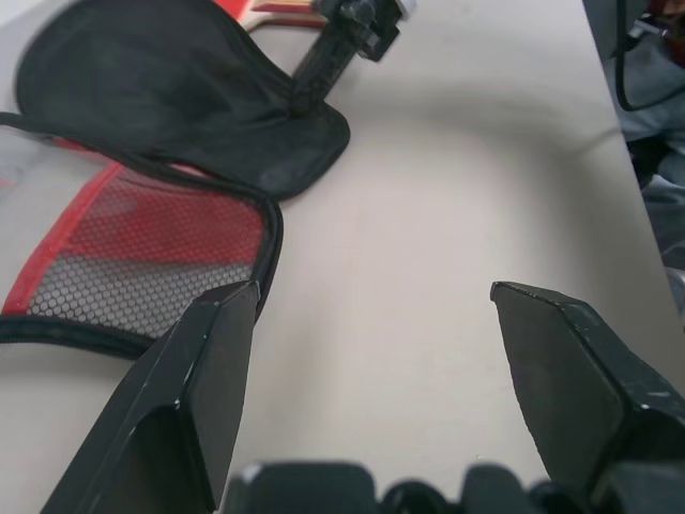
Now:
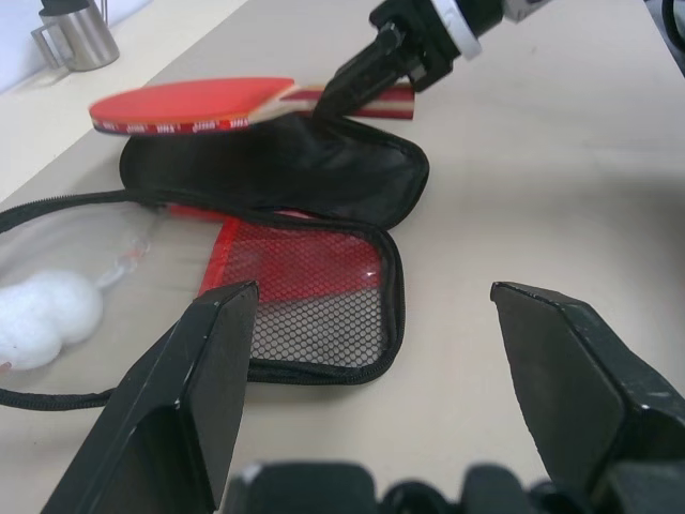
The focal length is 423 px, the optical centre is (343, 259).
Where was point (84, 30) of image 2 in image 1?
out of view
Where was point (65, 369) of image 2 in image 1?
out of view
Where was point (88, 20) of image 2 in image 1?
out of view
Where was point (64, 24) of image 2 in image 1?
out of view
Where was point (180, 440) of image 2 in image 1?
on the gripper
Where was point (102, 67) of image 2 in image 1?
out of view
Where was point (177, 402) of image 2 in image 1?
on the gripper
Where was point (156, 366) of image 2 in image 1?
on the gripper
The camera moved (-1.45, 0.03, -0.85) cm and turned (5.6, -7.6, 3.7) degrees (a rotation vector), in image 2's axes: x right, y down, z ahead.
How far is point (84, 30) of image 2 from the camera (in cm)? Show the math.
In image 1: out of view, so can't triangulate
Estimated depth ~ 63.4 cm
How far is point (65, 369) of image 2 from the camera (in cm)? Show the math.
In image 1: out of view, so can't triangulate
Estimated depth ~ 22.7 cm
